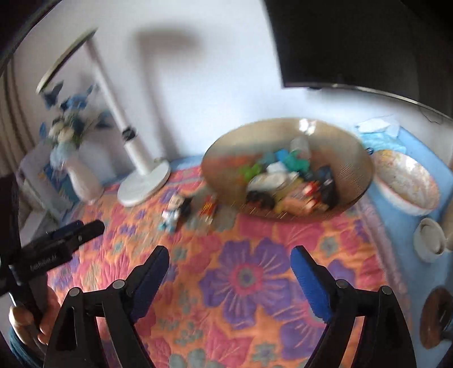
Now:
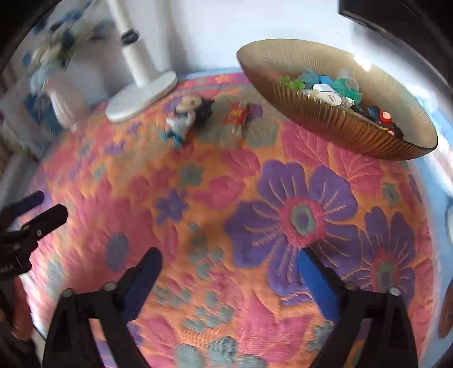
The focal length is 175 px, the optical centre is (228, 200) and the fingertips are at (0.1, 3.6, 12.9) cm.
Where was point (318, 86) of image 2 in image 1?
[271, 166]
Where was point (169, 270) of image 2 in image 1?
[167, 309]
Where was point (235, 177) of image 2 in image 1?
[206, 254]
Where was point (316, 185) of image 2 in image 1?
[260, 252]
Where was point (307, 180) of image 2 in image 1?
[253, 250]
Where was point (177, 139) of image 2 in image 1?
[171, 228]
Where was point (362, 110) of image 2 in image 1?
[311, 175]
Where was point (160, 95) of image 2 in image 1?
[157, 186]
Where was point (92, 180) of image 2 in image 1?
[114, 252]
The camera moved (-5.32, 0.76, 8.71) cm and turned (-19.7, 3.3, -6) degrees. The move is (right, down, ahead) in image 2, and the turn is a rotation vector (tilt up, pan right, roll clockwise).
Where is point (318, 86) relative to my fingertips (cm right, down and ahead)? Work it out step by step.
In image 1: (271, 166)
Lens distortion: too large to triangulate
Depth by eye ≈ 17.2 cm
Right of the camera ≈ 12.0 cm
Down from the camera ≈ -15.2 cm
Offset = (right, down, depth) - fingertips = (12.0, -15.2, 17.2) - (0.1, 3.6, 12.9) = (11.9, -18.8, 4.3) cm
Would closing now pinch that exact spot? no
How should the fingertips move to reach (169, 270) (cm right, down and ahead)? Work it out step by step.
In image 1: (167, 309)
Lens distortion: too large to triangulate
Depth by eye ≈ 12.0 cm
Right of the camera ≈ -4.4 cm
Down from the camera ≈ 5.3 cm
Offset = (right, down, depth) - fingertips = (-4.4, 5.3, 12.0) - (0.1, 3.6, 12.9) = (-4.5, 1.7, -0.9) cm
Would closing now pinch that exact spot? maybe
